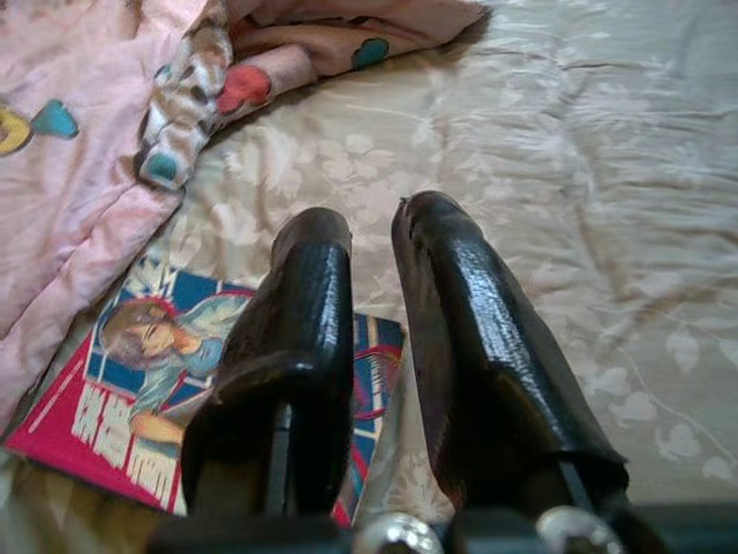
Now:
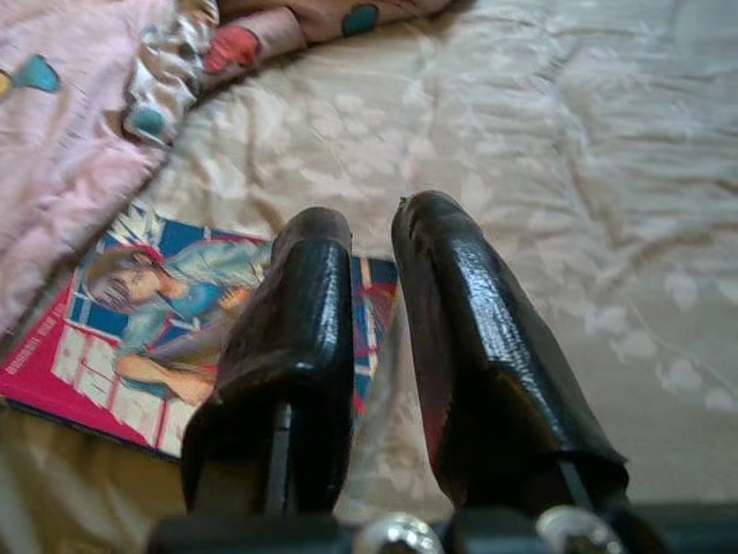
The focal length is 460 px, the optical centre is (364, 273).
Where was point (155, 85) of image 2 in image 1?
[168, 130]
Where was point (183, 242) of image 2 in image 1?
[197, 297]
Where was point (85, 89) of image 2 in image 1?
[101, 134]
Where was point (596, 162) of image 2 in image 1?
[603, 209]
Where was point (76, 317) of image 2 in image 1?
[94, 374]
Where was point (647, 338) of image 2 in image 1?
[647, 401]
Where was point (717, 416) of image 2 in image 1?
[716, 486]
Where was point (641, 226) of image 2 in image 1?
[645, 281]
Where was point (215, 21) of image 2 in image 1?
[227, 61]
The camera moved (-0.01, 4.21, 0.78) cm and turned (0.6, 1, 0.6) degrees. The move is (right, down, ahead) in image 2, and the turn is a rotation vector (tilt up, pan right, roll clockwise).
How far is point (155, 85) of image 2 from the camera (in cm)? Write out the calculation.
Match in image 1: (168, 130)
Lens distortion: small
With the camera's turn undone = (168, 130) rotated by (-0.6, -1, -0.6) degrees = (158, 136)
Shift in y = 136 - 85 = 51 px
Pixels from centre = 136 - 273 = -137 px
Depth = (focal length * move down - pixels from centre * move ahead) / shift = (460 * 4.21 - (-137) * 0.78) / 51 = (1936.6 - (-106.86)) / 51 = 2043.46 / 51 = 40.1 cm
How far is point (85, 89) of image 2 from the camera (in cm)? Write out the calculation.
Match in image 1: (101, 134)
Lens distortion: small
With the camera's turn undone = (101, 134) rotated by (-0.6, -1, -0.6) degrees = (90, 141)
Shift in y = 141 - 89 = 52 px
Pixels from centre = 141 - 273 = -132 px
Depth = (focal length * move down - pixels from centre * move ahead) / shift = (460 * 4.21 - (-132) * 0.78) / 52 = (1936.6 - (-102.96)) / 52 = 2039.56 / 52 = 39.2 cm
